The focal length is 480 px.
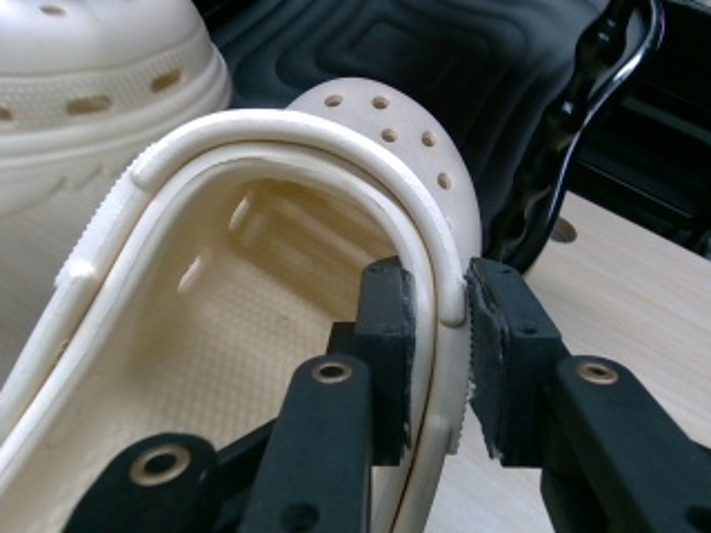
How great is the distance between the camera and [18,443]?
107mm

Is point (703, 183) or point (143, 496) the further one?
point (703, 183)

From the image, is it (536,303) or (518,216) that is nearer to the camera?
(536,303)

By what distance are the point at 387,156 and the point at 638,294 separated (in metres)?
0.42

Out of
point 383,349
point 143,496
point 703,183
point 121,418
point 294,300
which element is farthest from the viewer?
point 703,183

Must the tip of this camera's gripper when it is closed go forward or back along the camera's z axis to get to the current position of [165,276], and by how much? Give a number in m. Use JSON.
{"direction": "forward", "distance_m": 0.033}

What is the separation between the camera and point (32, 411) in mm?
112

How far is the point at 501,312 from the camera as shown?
0.271 feet

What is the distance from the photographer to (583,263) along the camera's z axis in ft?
1.48

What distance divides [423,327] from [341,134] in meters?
0.05

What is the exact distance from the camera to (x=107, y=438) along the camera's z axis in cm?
13.8

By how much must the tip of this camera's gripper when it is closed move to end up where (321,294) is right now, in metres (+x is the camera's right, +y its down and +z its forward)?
(-0.031, 0.004, 0.073)

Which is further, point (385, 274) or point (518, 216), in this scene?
point (518, 216)

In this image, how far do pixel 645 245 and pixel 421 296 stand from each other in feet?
1.61

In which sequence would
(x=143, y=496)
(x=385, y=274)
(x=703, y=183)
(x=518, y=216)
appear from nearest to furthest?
(x=143, y=496), (x=385, y=274), (x=518, y=216), (x=703, y=183)

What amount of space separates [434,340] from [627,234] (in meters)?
0.49

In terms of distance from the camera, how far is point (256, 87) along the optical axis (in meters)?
0.31

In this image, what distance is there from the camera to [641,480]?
0.05m

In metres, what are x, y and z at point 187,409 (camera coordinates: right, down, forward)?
(-0.054, 0.047, 0.163)

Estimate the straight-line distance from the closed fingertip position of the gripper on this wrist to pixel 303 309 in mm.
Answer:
83

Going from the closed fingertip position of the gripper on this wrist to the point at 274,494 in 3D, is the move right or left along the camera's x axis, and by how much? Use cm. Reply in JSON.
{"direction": "left", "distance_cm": 2.6}

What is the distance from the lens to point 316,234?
181 millimetres

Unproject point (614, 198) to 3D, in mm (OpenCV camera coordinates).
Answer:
(609, -160, 1087)

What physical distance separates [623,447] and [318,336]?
138 mm

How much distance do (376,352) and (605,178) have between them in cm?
116.6

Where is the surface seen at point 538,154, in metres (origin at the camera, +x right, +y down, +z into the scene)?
(0.075, -0.046, 0.191)

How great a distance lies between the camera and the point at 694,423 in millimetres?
340
